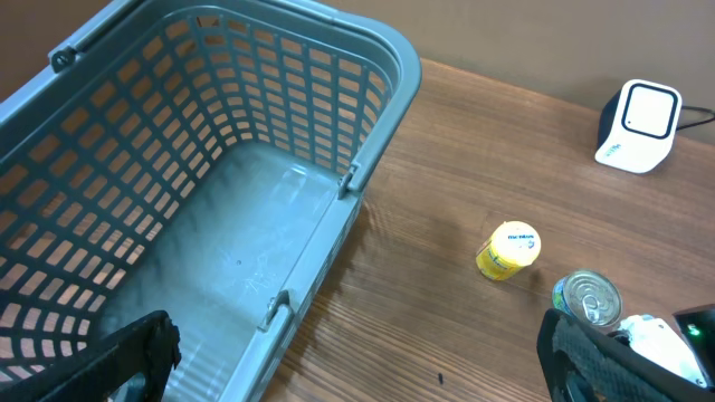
Input: Depth order question: does the surface at (431, 168) come after the surface at (263, 228) going away from the camera?
[a] Yes [b] No
Output: [a]
Input: How much farther away does the surface at (470, 112) sit than the surface at (582, 337)?
[a] 58 centimetres [b] 118 centimetres
Output: [a]
Input: If I drew a straight line from the surface at (431, 168) to the surface at (437, 324), how long would it be?
[a] 25 centimetres [b] 39 centimetres
Output: [a]
